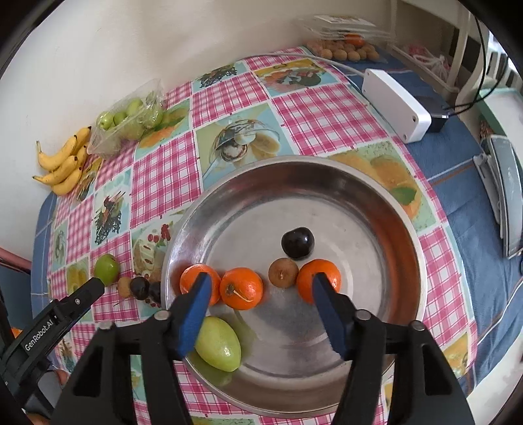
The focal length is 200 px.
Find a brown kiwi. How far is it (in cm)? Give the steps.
Pixel: (284, 269)
Opposite edges: (278, 287), (287, 258)
Size in pixels = √((287 − 278)² + (287 − 258)²) = 30 px
True size ≈ 2.5 cm
Depth = focal length × true size ÷ size in pixels = 200 × 2.5 ÷ 30 = 16.7 cm
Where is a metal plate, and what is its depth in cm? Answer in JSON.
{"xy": [291, 374], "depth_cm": 14.7}
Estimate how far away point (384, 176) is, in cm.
18.6
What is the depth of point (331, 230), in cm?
18.2
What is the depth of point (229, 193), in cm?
19.2
